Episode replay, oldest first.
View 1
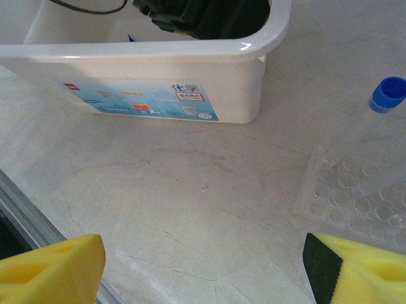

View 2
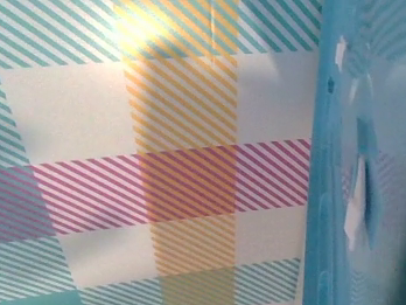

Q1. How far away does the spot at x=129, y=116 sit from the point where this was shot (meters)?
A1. around 0.387 metres

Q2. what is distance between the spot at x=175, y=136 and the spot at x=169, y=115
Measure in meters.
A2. around 0.022 metres

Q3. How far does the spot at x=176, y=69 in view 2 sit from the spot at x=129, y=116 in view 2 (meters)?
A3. around 0.056 metres

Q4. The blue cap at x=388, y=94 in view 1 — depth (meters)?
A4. around 0.141 metres

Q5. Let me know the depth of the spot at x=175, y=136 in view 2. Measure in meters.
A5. around 0.405 metres

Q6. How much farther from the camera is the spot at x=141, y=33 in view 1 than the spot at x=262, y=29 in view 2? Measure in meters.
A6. 0.073 metres

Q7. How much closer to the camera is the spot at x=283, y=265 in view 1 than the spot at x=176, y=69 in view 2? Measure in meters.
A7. 0.098 metres

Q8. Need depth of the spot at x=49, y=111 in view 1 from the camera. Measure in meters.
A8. around 0.423 metres

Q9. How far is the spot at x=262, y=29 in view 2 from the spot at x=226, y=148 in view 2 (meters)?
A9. around 0.114 metres

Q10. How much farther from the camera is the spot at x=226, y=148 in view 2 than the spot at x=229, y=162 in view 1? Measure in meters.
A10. 0.099 metres

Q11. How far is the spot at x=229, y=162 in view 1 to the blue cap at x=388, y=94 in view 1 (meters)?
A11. around 0.197 metres

